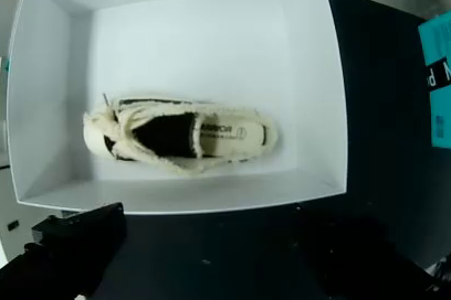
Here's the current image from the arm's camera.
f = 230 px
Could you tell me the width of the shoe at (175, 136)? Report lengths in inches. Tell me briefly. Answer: Side to side, the width of the shoe at (175, 136) is about 3.3in.
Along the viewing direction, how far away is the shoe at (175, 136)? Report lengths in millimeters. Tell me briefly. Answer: The camera is separated from the shoe at (175, 136) by 280mm.
